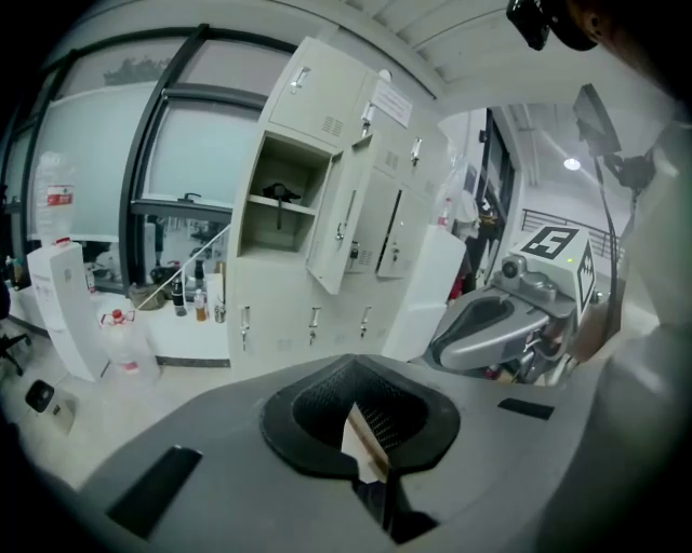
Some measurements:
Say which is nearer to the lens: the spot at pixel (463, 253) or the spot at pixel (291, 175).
The spot at pixel (291, 175).
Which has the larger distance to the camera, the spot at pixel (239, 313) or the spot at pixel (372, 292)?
The spot at pixel (372, 292).
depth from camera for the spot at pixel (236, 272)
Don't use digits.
Nineteen inches.
